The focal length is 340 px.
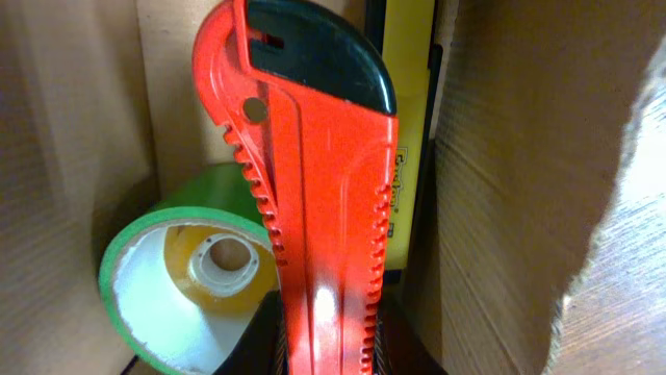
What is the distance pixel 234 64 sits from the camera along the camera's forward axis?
6.1 centimetres

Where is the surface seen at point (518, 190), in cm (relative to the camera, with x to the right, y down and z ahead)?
(4.6, 0.0, 8.3)

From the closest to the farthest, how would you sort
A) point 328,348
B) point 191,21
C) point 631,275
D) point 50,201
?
point 328,348
point 50,201
point 191,21
point 631,275

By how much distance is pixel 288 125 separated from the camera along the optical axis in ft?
0.208

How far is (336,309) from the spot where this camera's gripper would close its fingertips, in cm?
1.6

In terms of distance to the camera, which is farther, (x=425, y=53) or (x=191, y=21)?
(x=191, y=21)

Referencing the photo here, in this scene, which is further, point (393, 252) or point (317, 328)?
point (393, 252)

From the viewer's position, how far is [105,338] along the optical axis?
0.469ft

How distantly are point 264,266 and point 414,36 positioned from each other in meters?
0.121

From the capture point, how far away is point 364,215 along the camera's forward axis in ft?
0.230

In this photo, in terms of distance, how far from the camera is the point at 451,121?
130mm

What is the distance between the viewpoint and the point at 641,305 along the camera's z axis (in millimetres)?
174

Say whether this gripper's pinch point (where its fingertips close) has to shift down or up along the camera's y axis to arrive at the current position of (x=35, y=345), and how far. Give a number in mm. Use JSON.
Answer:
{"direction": "down", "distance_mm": 18}

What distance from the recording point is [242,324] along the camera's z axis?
16.8 centimetres

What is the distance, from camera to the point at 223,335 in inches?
6.43

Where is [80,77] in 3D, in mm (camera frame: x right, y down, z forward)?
(-89, -39, 117)

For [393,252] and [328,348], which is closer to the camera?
[328,348]

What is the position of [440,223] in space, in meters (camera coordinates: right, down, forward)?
(0.043, 0.014, 0.135)

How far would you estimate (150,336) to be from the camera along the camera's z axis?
14.3cm

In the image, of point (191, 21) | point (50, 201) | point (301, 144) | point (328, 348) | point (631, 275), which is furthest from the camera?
point (631, 275)

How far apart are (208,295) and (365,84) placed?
146 millimetres

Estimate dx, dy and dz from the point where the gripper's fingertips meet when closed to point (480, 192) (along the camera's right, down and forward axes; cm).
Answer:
(4.6, -3.3, 0.8)

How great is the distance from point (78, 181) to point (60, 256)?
27 mm

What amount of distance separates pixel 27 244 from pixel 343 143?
10.9cm

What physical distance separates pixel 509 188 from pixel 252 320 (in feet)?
0.234

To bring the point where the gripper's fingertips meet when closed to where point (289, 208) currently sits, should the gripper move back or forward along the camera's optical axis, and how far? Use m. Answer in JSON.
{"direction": "back", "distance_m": 0.025}

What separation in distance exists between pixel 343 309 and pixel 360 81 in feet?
0.171
